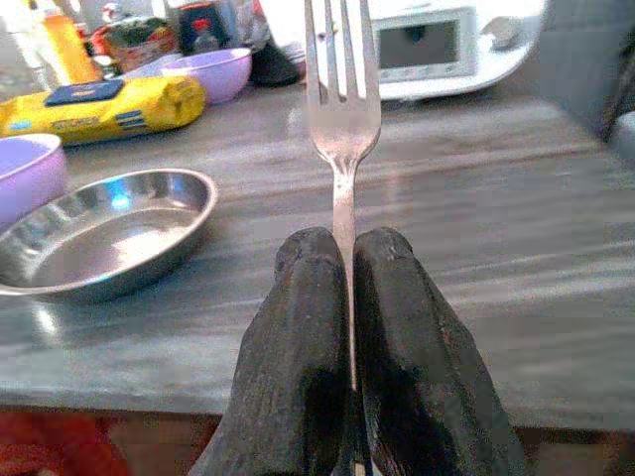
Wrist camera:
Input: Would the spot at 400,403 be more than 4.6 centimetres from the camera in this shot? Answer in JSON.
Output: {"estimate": true}
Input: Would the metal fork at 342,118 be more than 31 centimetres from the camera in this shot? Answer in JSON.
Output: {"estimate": false}
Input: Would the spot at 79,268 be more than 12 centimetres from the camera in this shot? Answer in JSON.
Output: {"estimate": true}
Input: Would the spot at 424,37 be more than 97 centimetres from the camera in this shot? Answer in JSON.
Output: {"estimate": false}
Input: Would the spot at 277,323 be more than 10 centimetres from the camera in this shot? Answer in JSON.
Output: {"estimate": false}
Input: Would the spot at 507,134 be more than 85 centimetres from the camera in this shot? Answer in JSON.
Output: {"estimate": false}
